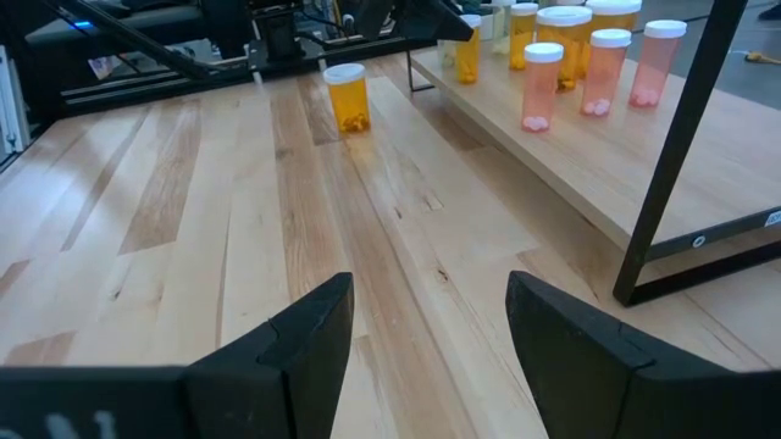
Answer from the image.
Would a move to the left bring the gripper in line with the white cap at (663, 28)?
No.
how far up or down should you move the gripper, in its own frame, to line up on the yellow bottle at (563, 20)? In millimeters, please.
It's 98 millimeters up.
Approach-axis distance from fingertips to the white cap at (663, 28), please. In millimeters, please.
Around 231 millimeters forward.
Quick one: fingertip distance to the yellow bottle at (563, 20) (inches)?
12.3 inches away.
